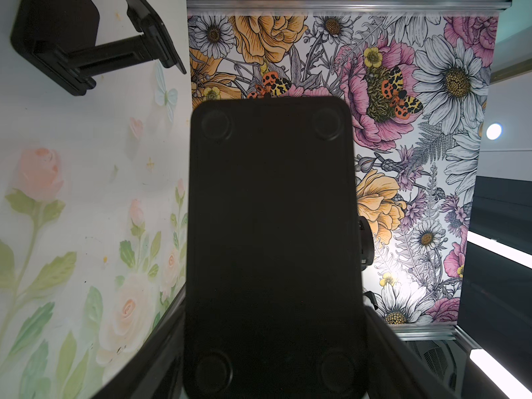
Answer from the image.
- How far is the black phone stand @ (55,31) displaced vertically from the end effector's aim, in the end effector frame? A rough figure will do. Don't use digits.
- five inches up
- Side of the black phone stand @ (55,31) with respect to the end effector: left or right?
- left
